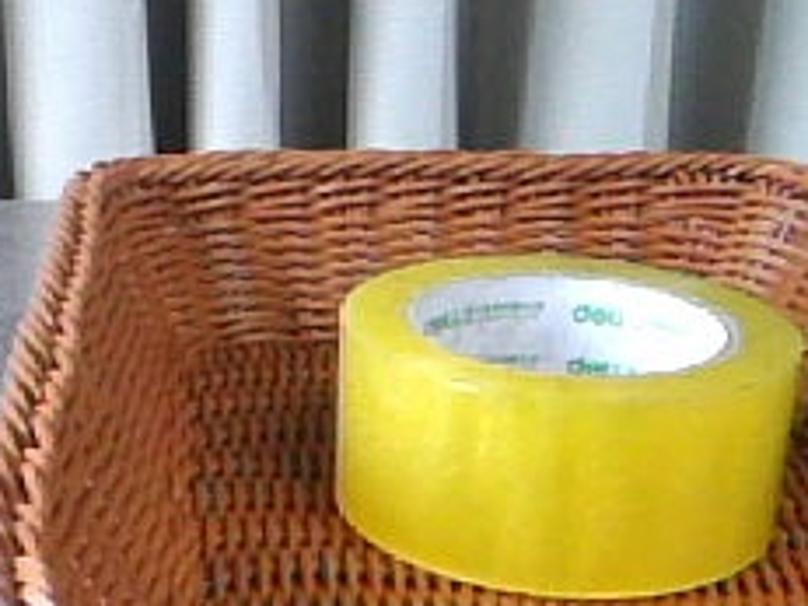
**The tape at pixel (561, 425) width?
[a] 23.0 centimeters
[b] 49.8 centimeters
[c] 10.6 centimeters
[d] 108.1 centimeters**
c

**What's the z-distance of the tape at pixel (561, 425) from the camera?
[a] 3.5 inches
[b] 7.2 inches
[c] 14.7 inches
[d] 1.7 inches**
c

